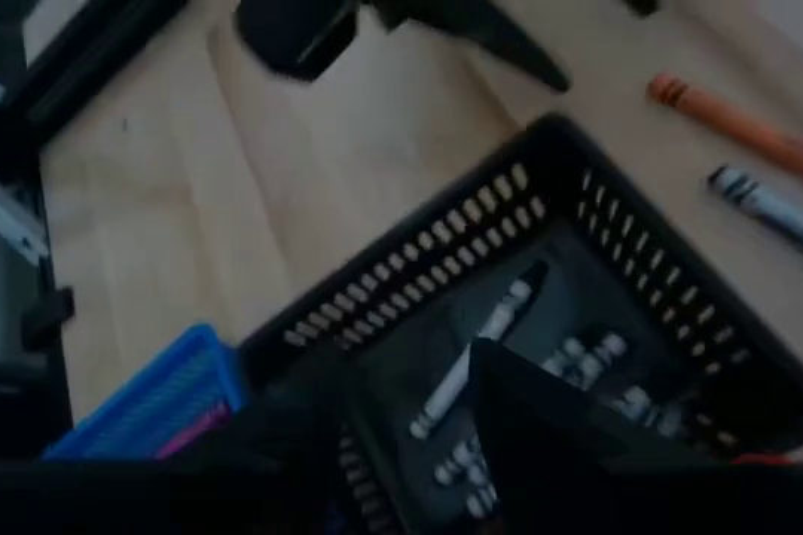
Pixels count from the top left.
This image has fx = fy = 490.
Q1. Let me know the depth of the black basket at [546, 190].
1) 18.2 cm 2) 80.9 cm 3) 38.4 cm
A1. 1)

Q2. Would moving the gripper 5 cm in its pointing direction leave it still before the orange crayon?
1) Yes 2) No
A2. 1)

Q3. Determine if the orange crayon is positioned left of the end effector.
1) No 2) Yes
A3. 1)

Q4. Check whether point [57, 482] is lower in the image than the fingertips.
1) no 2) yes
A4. 2)

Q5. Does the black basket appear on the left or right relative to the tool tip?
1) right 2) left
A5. 1)

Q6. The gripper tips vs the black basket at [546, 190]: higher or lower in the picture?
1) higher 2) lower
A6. 2)

